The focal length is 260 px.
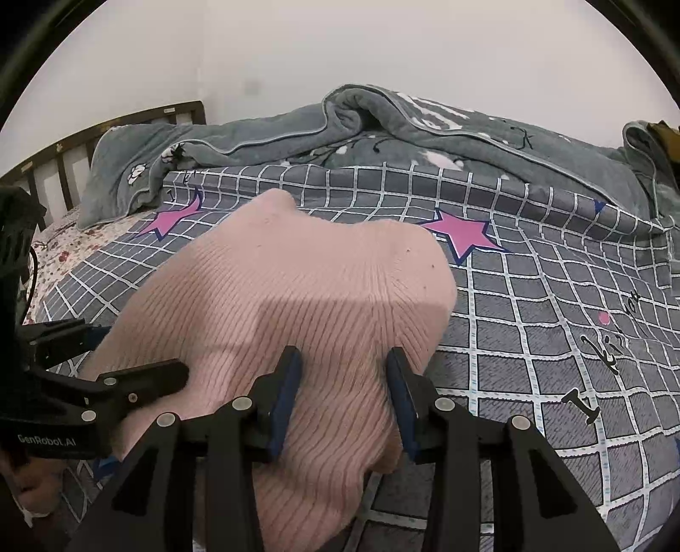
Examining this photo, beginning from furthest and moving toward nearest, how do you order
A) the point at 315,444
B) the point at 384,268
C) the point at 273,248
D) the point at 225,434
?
the point at 273,248 → the point at 384,268 → the point at 315,444 → the point at 225,434

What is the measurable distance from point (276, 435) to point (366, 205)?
1.176 ft

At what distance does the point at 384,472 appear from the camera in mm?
93

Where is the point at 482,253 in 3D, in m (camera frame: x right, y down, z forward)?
(0.154, -0.041, 0.265)

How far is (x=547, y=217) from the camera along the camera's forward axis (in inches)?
11.47

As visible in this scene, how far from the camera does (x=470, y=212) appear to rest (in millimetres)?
344

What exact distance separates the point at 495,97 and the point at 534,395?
2.559 feet

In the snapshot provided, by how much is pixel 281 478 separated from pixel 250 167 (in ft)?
1.53

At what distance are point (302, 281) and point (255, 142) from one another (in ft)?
1.39

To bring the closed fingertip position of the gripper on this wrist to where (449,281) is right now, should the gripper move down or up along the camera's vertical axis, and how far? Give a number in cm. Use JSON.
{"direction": "up", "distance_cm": 4.2}

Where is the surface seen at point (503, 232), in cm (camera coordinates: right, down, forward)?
(21.5, -7.7, 30.2)

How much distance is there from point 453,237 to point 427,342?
0.655ft

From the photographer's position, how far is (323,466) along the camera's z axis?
0.267 ft

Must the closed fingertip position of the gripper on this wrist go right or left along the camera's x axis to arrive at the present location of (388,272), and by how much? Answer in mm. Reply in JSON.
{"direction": "right", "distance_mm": 26}

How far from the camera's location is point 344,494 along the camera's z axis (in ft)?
0.25

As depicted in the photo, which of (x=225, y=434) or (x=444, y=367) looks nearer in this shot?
(x=225, y=434)

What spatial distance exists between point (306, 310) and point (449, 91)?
2.564ft

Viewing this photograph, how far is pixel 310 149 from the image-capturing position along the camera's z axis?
16.52 inches

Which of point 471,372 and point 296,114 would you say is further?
point 296,114

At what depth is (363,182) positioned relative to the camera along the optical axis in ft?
1.24

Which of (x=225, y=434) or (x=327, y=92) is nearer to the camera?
(x=225, y=434)

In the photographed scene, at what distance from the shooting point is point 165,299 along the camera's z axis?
13.1 cm

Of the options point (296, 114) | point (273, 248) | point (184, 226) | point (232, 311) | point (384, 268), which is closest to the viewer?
point (232, 311)

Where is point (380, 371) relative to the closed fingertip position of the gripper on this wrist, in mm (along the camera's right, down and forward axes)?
(15, 0, -16)

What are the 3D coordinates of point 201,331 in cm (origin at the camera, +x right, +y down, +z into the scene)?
(-8.0, 2.3, 12.9)

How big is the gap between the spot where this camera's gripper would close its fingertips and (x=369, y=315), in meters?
0.03

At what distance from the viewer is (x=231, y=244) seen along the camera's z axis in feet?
0.61
